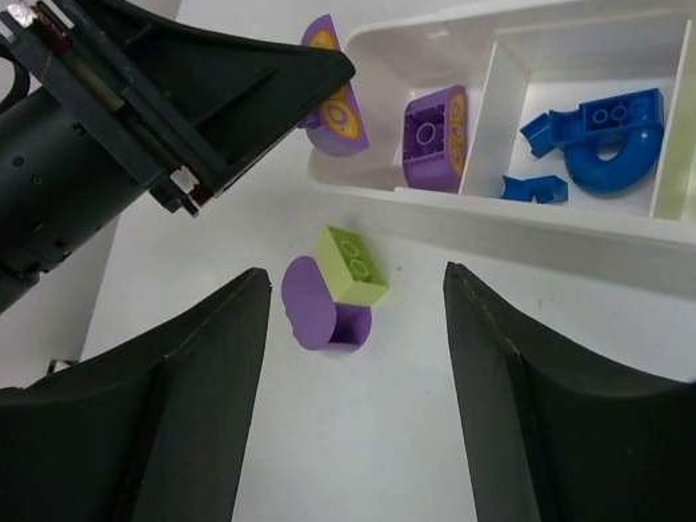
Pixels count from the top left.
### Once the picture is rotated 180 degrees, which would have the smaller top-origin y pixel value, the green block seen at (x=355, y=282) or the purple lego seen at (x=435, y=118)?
the green block

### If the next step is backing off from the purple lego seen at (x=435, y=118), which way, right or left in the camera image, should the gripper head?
left

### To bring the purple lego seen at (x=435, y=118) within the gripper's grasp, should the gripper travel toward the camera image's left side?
no

